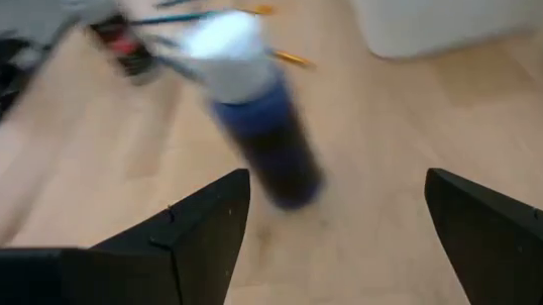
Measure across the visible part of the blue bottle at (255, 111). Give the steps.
Physical span ~ 3.1 cm
Opposite edges: (222, 125), (290, 97)
Span in the image = sqrt((290 - 222)**2 + (125 - 97)**2) = 74 px
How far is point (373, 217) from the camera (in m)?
0.15
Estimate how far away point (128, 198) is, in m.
0.19
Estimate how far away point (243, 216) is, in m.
0.10
